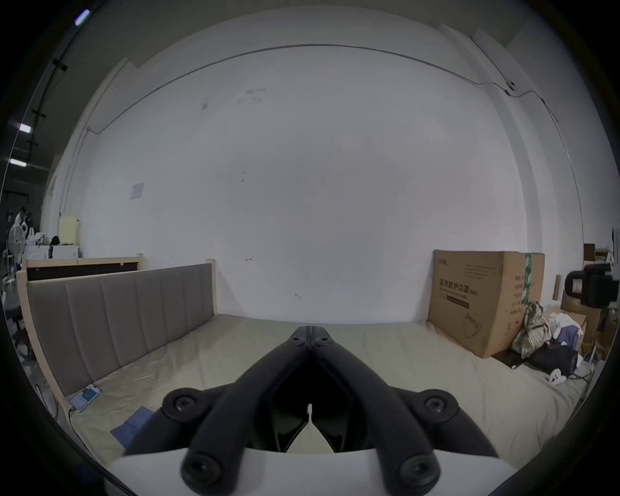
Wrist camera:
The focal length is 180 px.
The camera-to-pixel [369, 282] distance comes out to 111.1 cm.
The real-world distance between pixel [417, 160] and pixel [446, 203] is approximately 37.4 cm.
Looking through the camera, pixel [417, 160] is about 108.6 cm away.
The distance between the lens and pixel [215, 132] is 119.0 cm.
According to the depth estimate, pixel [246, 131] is 117.6 cm from the camera.
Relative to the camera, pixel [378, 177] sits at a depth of 111.0 cm.
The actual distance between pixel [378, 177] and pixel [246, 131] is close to 104.9 cm.
